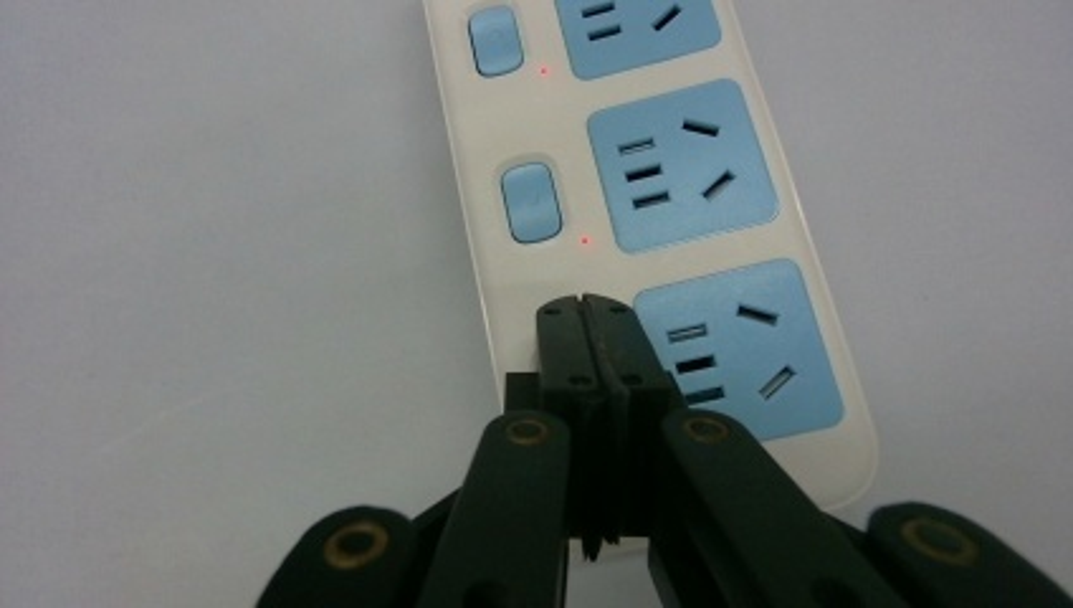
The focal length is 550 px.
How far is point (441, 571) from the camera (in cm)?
5.0
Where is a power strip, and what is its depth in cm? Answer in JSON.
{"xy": [631, 206], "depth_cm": 11.7}
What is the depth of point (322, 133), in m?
0.165
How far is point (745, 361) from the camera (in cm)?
10.8
